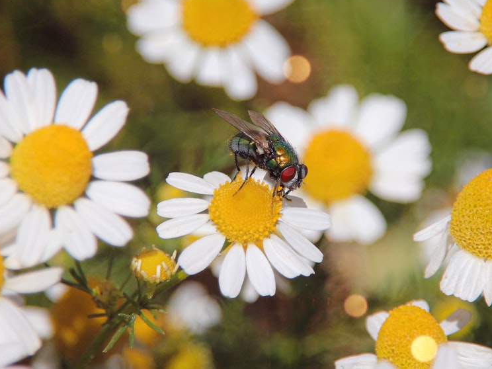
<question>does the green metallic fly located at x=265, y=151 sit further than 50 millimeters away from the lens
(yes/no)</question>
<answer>Yes</answer>
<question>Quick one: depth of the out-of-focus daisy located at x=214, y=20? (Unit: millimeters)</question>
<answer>Roughly 112 millimeters.</answer>
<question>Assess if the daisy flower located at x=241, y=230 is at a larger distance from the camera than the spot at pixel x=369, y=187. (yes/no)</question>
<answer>No</answer>
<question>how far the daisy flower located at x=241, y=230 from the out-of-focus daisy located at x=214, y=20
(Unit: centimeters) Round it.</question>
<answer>Roughly 4 centimeters in a straight line.</answer>
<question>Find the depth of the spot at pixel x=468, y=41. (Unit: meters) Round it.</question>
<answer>Approximately 0.08 meters.</answer>
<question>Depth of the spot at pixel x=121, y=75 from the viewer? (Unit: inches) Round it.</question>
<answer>That's 5 inches.</answer>
